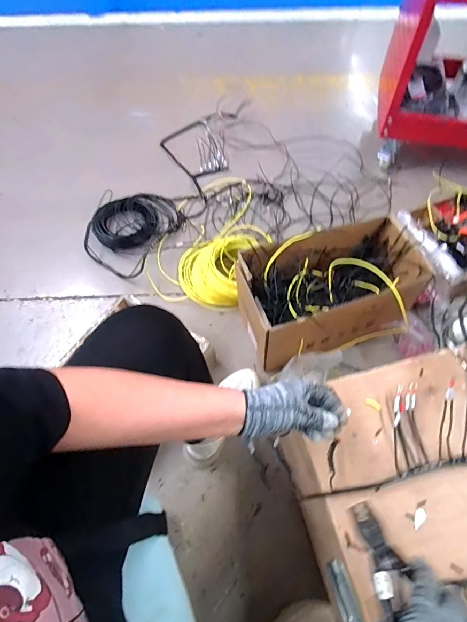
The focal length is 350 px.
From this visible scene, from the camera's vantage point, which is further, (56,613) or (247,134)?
(247,134)

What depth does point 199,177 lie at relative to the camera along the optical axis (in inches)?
49.56

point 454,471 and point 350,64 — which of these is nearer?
point 454,471

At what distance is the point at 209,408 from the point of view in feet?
1.30

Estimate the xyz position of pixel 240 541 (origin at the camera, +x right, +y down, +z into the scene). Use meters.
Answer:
(0.015, 0.487, 0.716)

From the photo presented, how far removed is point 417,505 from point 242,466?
396 mm

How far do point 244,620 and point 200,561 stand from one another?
0.14 m

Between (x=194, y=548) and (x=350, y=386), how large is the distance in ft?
1.56

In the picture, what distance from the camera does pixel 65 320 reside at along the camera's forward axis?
0.99m

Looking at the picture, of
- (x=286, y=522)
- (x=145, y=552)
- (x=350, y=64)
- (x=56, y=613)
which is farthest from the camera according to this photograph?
(x=350, y=64)

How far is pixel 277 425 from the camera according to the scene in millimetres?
408

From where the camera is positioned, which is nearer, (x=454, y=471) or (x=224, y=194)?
(x=454, y=471)

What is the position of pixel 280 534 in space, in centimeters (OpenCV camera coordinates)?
(10.3, 48.7, 73.4)

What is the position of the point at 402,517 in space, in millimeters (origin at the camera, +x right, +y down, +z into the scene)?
(238, 291, 471)

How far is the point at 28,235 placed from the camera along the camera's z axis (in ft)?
4.04

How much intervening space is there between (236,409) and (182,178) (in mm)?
1339

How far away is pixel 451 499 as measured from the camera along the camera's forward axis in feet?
1.58

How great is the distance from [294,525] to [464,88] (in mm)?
1424

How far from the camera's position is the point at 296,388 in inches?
17.21

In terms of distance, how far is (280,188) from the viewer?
119.7cm

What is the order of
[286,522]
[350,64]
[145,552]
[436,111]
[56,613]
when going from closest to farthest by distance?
[56,613], [145,552], [286,522], [436,111], [350,64]

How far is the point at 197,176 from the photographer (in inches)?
49.72

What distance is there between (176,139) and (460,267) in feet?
3.56
